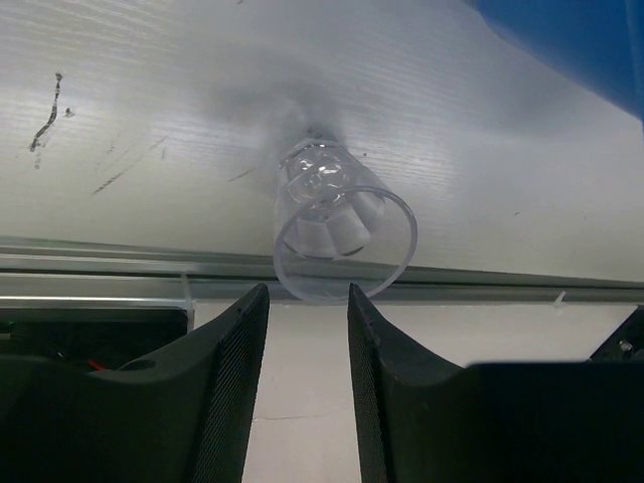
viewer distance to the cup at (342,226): 20.5cm.
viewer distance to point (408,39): 19.1cm.
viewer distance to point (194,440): 6.3cm.
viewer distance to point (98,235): 21.6cm.
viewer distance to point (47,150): 18.5cm.
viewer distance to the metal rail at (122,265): 23.2cm.
